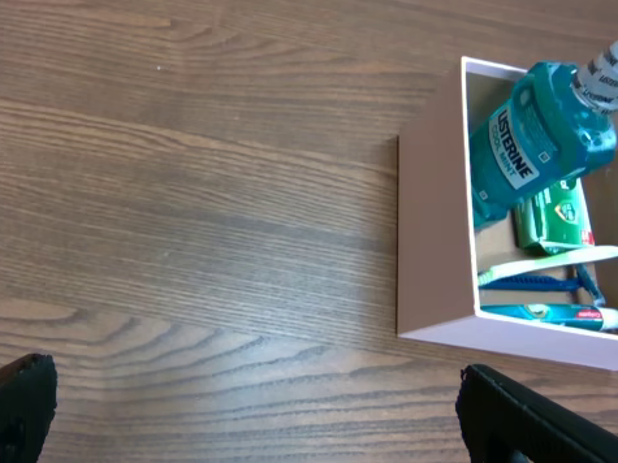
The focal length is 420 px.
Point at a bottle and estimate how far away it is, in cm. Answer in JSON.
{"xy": [544, 142], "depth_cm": 26.5}
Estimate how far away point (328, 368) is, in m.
0.313
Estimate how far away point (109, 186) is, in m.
0.340
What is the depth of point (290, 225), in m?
0.349
